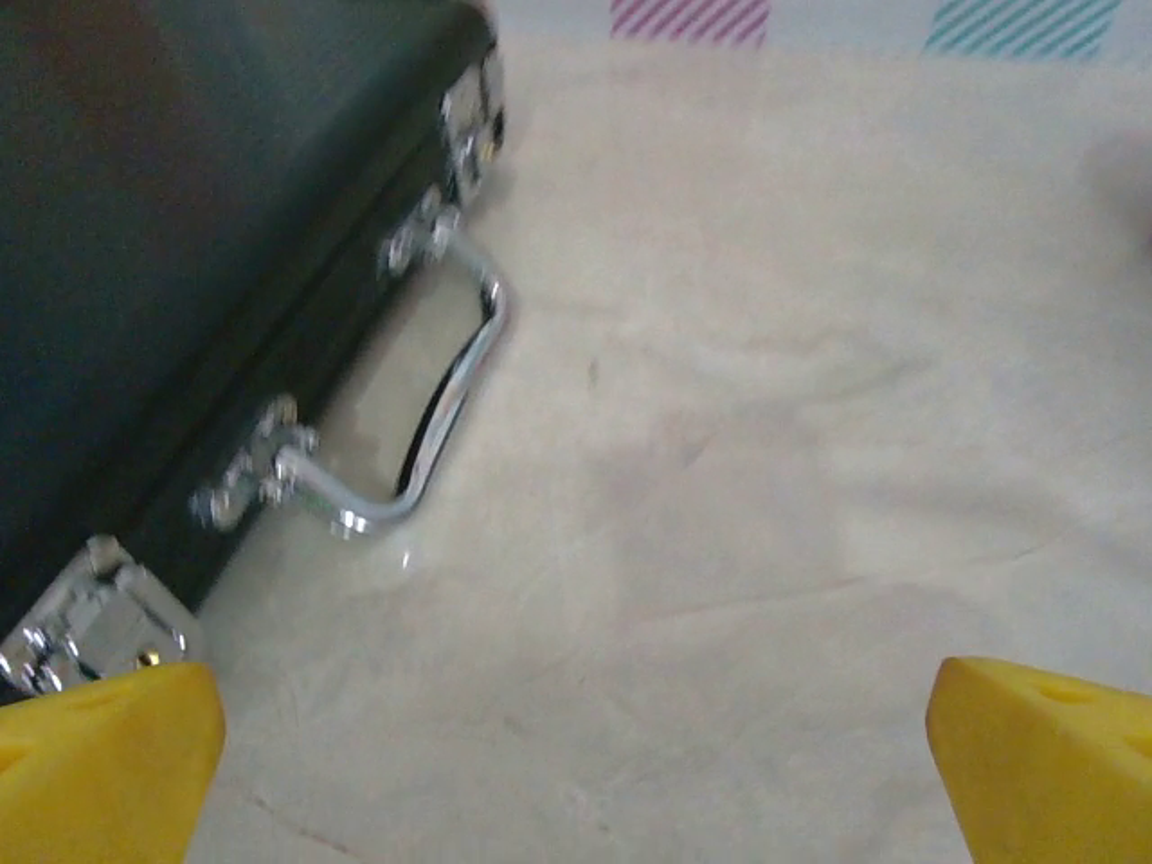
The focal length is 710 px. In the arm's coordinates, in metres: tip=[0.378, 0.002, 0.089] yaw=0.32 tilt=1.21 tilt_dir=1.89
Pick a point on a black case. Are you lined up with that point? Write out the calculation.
Black case: at (164, 270)
Going straight down, the gripper lands at: (569, 833)
Offset right in the picture ≈ -0.089 m
Offset up in the picture ≈ 0.096 m
Picture right, in the arm's axes = (cos(yaw), sin(yaw)) = (cos(0.32), sin(0.32)) = (0.949, 0.315)
Picture up, in the arm's axes = (-sin(yaw), cos(yaw)) = (-0.315, 0.949)
Move = offset right × picture right + offset up × picture up = -0.089 × (0.949, 0.315) + 0.096 × (-0.315, 0.949) = (-0.115, 0.063) m
New position = tip + move = (0.378, 0.002) + (-0.115, 0.063) = (0.263, 0.065) m
Length of the move = √((-0.115)² + 0.063²) = 0.131 m
Lined up (within 0.02 m)? 0.131 ≥ 0.02, so no
